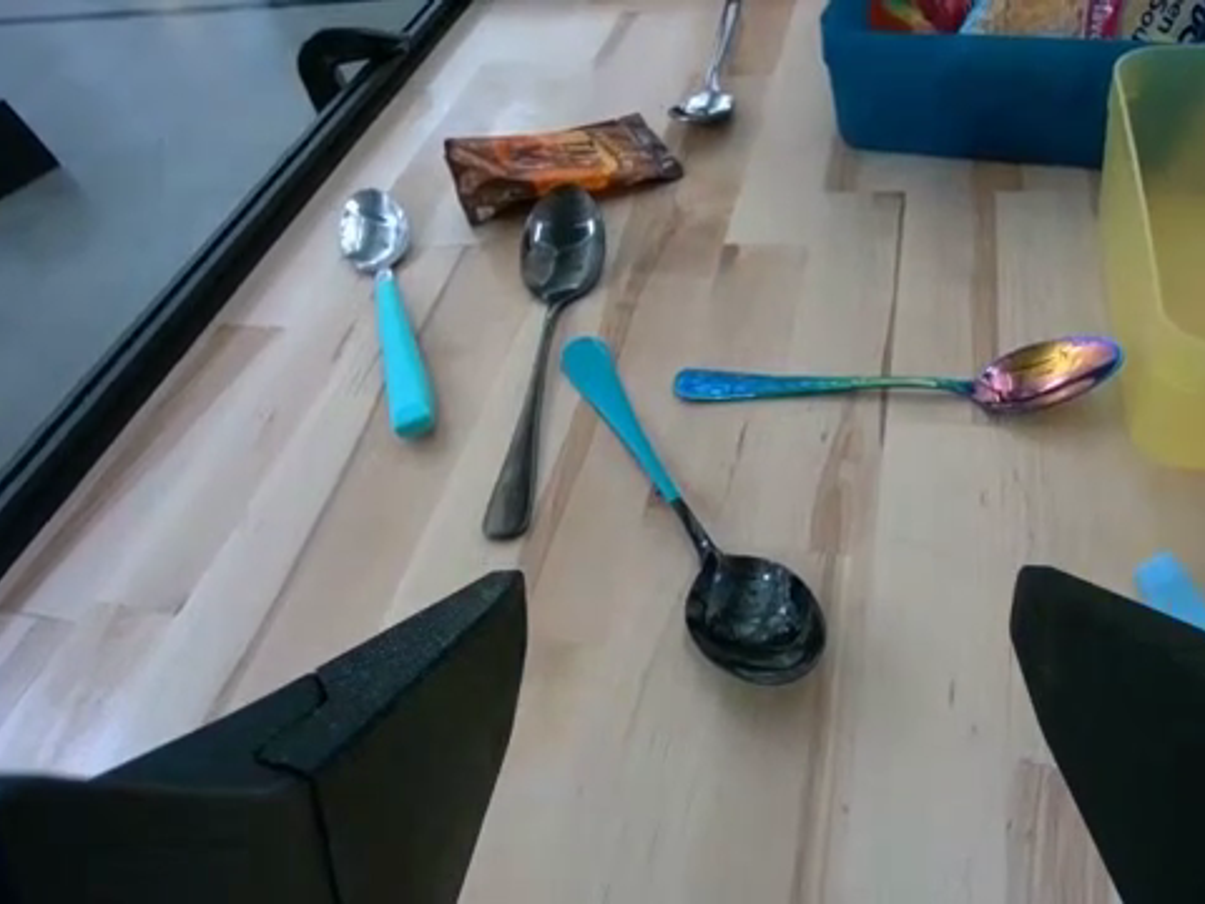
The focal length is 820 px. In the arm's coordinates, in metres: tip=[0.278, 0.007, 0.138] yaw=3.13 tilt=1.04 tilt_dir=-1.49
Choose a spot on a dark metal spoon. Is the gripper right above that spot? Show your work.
Dark metal spoon: pixel (561, 249)
Spot straight below the gripper: (815, 871)
Error right in the image ~ -0.099 m
Error up in the image ~ 0.274 m
Image right, in the arm's axes = (cos(yaw), sin(yaw)) = (cos(3.13), sin(3.13)) = (-1.000, 0.012)
Image up, in the arm's axes = (-sin(yaw), cos(yaw)) = (-0.012, -1.000)
Move = error right * image right + error up * image up = -0.099 * (-1.000, 0.012) + 0.274 * (-0.012, -1.000) = (0.096, -0.275) m
New position = tip + move = (0.278, 0.007) + (0.096, -0.275) = (0.374, -0.268) m
Distance to move = sqrt(0.096**2 + (-0.275)**2) = 0.291 m
Lined up (within 0.02 m)? 0.291 >= 0.02, so no
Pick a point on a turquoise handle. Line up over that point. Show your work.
Turquoise handle: pixel (390, 307)
Spot straight below the gripper: (815, 871)
Error right in the image ~ -0.186 m
Error up in the image ~ 0.255 m
Image right, in the arm's axes = (cos(yaw), sin(yaw)) = (cos(3.13), sin(3.13)) = (-1.000, 0.012)
Image up, in the arm's axes = (-sin(yaw), cos(yaw)) = (-0.012, -1.000)
Move = error right * image right + error up * image up = -0.186 * (-1.000, 0.012) + 0.255 * (-0.012, -1.000) = (0.183, -0.257) m
New position = tip + move = (0.278, 0.007) + (0.183, -0.257) = (0.461, -0.250) m
Distance to move = sqrt(0.183**2 + (-0.257)**2) = 0.315 m
Lined up before the move (within 0.02 m)? 0.315 >= 0.02, so no
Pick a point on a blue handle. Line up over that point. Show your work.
Blue handle: pixel (618, 415)
Spot straight below the gripper: (815, 871)
Error right in the image ~ -0.068 m
Error up in the image ~ 0.177 m
Image right, in the arm's axes = (cos(yaw), sin(yaw)) = (cos(3.13), sin(3.13)) = (-1.000, 0.012)
Image up, in the arm's axes = (-sin(yaw), cos(yaw)) = (-0.012, -1.000)
Move = error right * image right + error up * image up = -0.068 * (-1.000, 0.012) + 0.177 * (-0.012, -1.000) = (0.066, -0.178) m
New position = tip + move = (0.278, 0.007) + (0.066, -0.178) = (0.344, -0.171) m
Distance to move = sqrt(0.066**2 + (-0.178)**2) = 0.190 m
Lined up before the move (within 0.02 m)? 0.190 >= 0.02, so no
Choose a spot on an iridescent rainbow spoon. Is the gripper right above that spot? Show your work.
Iridescent rainbow spoon: pixel (907, 380)
Spot straight below the gripper: (815, 871)
Error right in the image ~ 0.053 m
Error up in the image ~ 0.182 m
Image right, in the arm's axes = (cos(yaw), sin(yaw)) = (cos(3.13), sin(3.13)) = (-1.000, 0.012)
Image up, in the arm's axes = (-sin(yaw), cos(yaw)) = (-0.012, -1.000)
Move = error right * image right + error up * image up = 0.053 * (-1.000, 0.012) + 0.182 * (-0.012, -1.000) = (-0.055, -0.181) m
New position = tip + move = (0.278, 0.007) + (-0.055, -0.181) = (0.223, -0.174) m
Distance to move = sqrt((-0.055)**2 + (-0.181)**2) = 0.189 m
Lined up (within 0.02 m)? 0.189 >= 0.02, so no
